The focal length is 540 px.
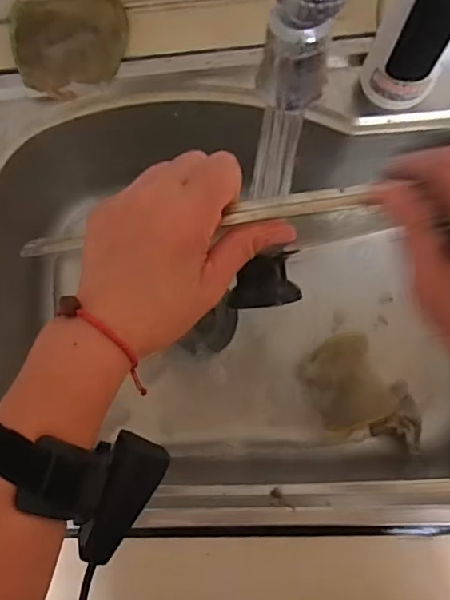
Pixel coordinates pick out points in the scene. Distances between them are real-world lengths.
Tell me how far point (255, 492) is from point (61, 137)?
423mm

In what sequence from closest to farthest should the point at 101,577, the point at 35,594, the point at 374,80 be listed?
the point at 35,594 < the point at 101,577 < the point at 374,80

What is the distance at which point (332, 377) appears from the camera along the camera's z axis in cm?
62.1

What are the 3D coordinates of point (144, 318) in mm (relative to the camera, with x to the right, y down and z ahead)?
(-41, 10, 273)

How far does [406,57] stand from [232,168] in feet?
0.757

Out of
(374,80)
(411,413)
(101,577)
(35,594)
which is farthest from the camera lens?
(411,413)

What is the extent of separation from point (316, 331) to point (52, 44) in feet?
1.370

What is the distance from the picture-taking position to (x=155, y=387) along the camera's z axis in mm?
622

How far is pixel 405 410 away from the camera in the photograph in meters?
0.624

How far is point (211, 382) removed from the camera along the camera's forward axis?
0.649m

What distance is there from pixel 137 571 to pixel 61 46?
1.556 feet

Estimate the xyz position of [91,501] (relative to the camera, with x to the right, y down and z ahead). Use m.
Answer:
(-0.069, 0.105, 0.267)

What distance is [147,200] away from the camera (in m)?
0.280

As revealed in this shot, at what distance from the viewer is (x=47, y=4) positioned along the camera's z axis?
0.522 metres

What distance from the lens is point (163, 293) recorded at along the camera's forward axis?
27.5cm

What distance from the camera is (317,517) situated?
0.440 metres

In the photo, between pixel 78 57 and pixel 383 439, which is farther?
pixel 383 439

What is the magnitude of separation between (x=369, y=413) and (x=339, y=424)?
3.5cm

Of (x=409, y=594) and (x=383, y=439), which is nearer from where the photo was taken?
(x=409, y=594)

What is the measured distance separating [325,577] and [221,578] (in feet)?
0.284

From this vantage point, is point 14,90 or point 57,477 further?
point 14,90

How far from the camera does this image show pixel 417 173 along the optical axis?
0.909 feet

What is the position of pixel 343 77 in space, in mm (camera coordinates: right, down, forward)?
(104, -200, 541)
